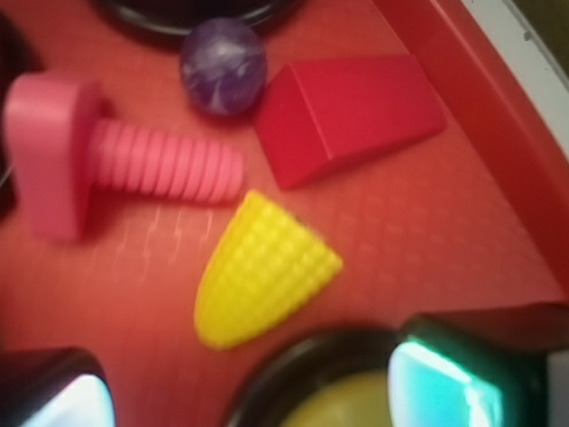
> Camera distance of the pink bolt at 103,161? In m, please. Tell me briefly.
0.094 metres.
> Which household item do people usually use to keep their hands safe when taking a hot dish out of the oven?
Oven mitts
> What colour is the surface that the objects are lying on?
Red
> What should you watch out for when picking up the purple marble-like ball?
It may roll away, so grip it gently from both sides
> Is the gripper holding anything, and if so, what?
No, it appears to be empty
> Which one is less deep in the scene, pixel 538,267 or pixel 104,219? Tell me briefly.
Pixel 104,219, I think.
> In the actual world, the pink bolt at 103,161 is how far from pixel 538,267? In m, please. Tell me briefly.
roughly 0.151 metres
